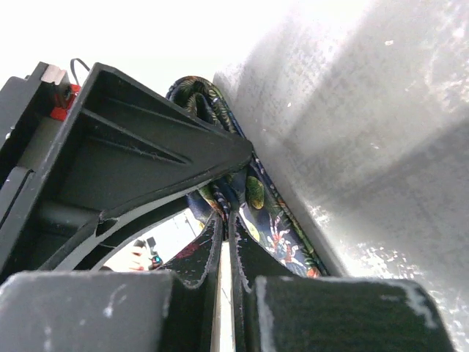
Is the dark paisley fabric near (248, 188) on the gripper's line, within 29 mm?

yes

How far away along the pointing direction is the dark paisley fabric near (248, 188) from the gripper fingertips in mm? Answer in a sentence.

I'd say 16 mm.

